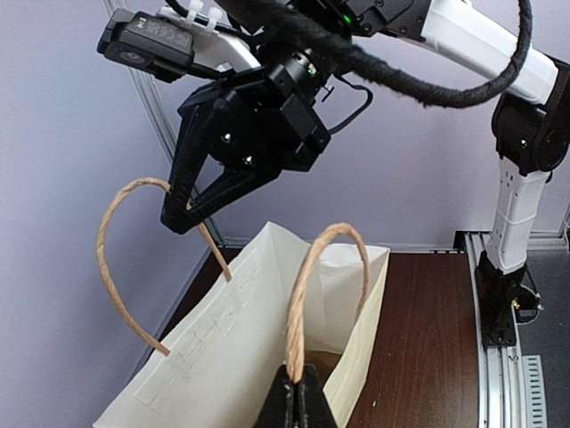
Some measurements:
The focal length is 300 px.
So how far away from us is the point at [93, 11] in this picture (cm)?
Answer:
47.2 centimetres
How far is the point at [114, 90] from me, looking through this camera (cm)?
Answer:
57.5 centimetres
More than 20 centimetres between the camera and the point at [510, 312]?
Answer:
Yes
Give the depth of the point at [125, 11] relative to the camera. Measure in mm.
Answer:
112 millimetres
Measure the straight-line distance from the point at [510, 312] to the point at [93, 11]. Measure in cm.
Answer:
112.1 centimetres
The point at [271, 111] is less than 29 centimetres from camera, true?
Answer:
Yes
